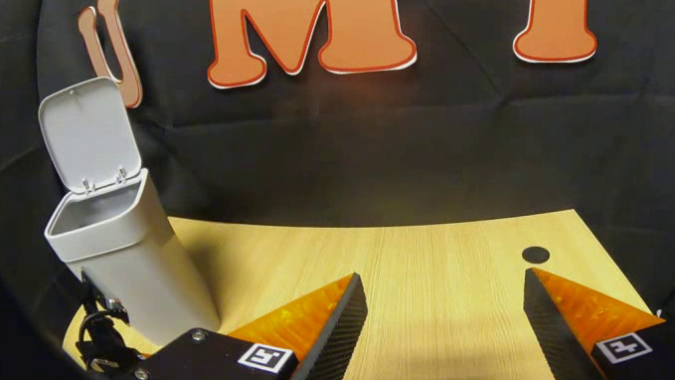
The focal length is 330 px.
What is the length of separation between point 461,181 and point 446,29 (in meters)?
0.34

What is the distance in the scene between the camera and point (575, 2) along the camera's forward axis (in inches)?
12.64

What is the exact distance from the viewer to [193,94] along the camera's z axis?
0.56 metres

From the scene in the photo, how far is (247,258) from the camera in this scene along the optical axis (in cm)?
68.4

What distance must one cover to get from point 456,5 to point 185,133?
608 mm

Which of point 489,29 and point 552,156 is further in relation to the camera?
point 552,156

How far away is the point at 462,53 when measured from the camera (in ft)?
1.43

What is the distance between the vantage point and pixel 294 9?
42.8 centimetres

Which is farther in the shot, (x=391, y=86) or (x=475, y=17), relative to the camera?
(x=391, y=86)

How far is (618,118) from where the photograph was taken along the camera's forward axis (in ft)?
1.41

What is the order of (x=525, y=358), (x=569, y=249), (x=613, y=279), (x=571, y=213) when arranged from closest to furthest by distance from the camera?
(x=525, y=358) < (x=613, y=279) < (x=569, y=249) < (x=571, y=213)

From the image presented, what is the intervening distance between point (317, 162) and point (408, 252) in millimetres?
268

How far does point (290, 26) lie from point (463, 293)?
57.9cm

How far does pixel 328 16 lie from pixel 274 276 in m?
0.55

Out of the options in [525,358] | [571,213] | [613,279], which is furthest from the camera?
[571,213]

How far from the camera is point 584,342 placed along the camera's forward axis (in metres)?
0.07

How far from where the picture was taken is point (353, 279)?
15.7 centimetres

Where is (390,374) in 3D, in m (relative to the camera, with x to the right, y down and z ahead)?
(0.048, 0.304, 0.379)

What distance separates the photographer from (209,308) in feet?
1.69

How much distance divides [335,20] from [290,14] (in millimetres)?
77

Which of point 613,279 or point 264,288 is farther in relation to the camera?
point 264,288

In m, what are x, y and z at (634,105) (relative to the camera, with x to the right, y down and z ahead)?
(0.587, -0.173, 0.401)

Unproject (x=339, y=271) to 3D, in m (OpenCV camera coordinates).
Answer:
(-0.004, 0.179, 0.604)
